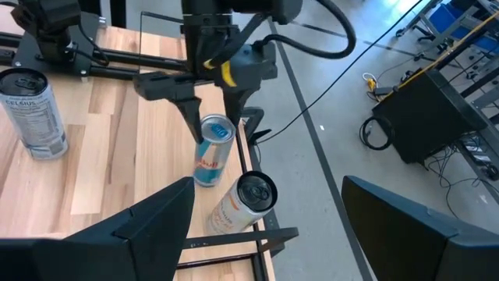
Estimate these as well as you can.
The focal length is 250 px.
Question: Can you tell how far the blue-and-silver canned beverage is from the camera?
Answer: about 14.0 inches

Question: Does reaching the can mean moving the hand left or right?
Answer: left

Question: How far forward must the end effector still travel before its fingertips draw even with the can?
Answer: about 9.2 inches

